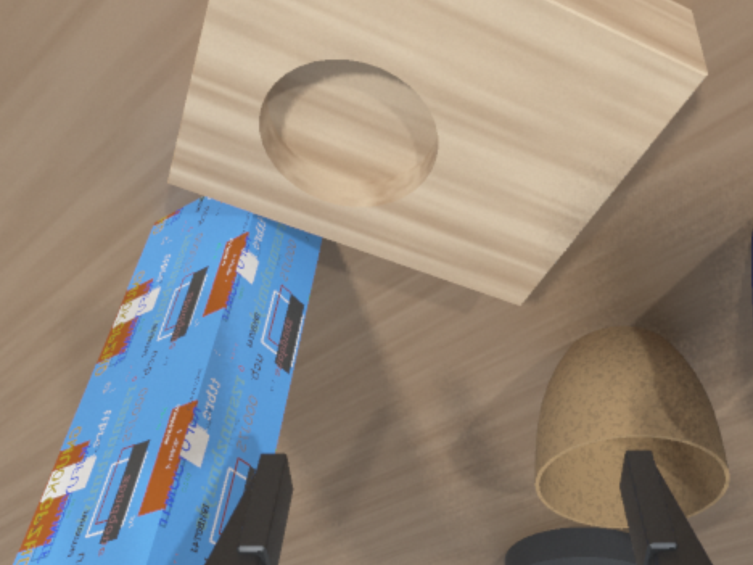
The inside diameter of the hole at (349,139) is 4.6 centimetres.
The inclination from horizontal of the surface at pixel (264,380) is 90 deg.
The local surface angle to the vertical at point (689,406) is 4 deg.
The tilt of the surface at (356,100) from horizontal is 0 deg.
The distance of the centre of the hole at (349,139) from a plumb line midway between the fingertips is 3.5 centimetres.
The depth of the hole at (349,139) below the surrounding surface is 1.1 centimetres.
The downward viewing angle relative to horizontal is 42 deg.
